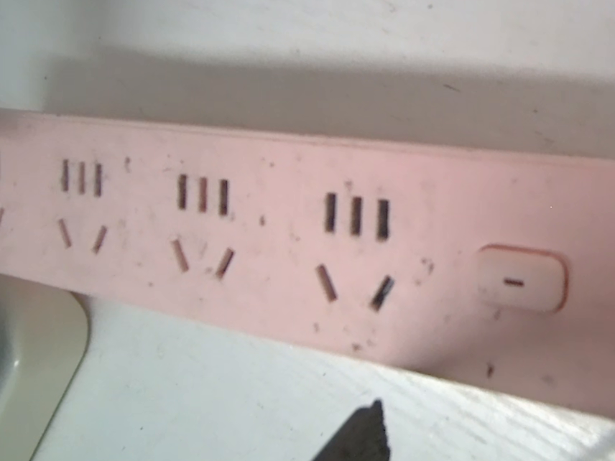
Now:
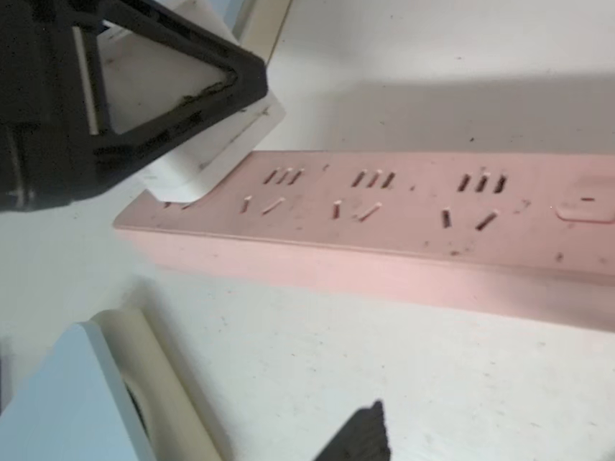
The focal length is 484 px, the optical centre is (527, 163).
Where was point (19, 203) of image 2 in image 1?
moved
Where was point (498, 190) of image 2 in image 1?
moved
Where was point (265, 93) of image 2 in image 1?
moved
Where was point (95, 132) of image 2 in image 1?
moved
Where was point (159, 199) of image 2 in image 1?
moved
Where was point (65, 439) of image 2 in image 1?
out of view
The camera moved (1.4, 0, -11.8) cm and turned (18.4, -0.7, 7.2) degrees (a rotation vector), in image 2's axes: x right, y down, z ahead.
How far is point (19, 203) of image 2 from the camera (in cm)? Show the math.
Same point in image 1: it moved, so can't triangulate
Depth ≈ 11.5 cm
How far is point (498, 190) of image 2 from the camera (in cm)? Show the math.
Same point in image 1: it moved, so can't triangulate
Depth ≈ 15.2 cm
